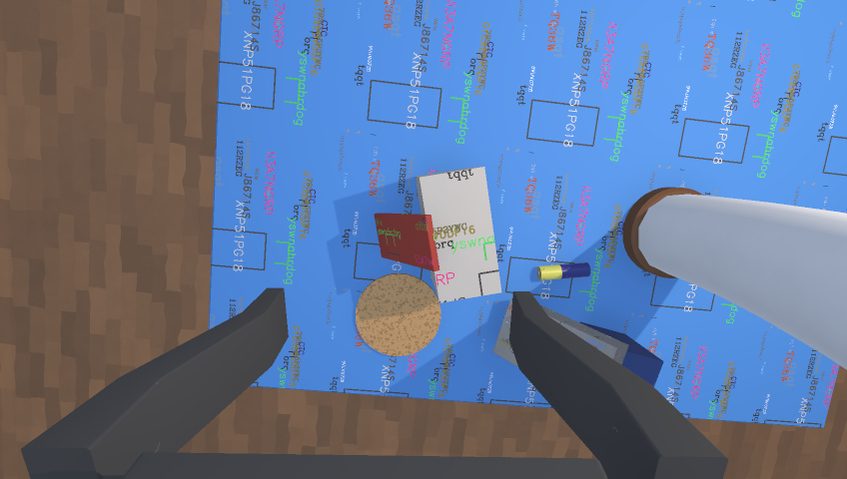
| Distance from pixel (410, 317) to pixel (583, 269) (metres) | 0.18 |
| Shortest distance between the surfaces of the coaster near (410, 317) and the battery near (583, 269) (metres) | 0.10 |
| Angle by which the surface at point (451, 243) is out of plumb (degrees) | 90 |
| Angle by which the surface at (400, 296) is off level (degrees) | 0 |
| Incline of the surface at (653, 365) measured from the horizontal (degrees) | 1 |
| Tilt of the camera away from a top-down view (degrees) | 9 |
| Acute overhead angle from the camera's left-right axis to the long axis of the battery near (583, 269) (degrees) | 4 |
